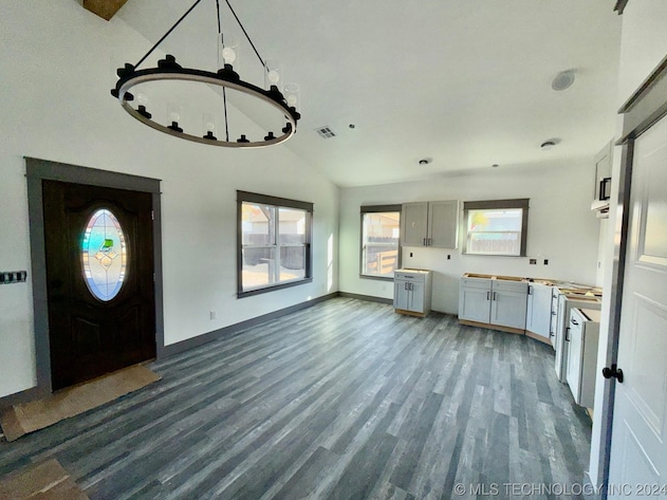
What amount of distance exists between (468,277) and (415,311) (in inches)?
45.3

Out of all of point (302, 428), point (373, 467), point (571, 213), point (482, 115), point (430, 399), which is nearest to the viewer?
point (373, 467)

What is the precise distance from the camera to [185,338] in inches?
141

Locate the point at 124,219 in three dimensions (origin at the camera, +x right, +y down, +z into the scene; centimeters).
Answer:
(-232, -34, 300)

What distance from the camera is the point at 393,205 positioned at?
5.84 meters

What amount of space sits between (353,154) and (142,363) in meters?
4.31

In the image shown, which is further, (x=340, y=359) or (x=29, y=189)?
(x=340, y=359)

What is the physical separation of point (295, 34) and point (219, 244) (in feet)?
8.97

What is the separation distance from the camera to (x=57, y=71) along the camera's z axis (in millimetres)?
2507

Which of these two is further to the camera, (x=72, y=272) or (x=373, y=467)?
(x=72, y=272)

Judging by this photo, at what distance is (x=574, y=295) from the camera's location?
3.12 metres

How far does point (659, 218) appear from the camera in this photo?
108 centimetres

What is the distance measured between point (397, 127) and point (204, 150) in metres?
2.69

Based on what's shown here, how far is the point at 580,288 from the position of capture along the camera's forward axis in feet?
12.7

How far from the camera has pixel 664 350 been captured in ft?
3.29

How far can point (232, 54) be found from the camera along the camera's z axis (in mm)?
1295

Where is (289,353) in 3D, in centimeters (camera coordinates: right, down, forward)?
(-59, 137, 357)

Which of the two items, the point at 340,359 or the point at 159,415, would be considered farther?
the point at 340,359

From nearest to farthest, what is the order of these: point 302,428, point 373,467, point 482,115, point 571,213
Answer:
point 373,467
point 302,428
point 482,115
point 571,213

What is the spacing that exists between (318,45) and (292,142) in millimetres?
2062

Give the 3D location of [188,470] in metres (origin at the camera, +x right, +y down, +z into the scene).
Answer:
(-0.96, 1.47, 1.80)

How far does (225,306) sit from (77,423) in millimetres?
1990

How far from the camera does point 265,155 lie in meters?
4.54
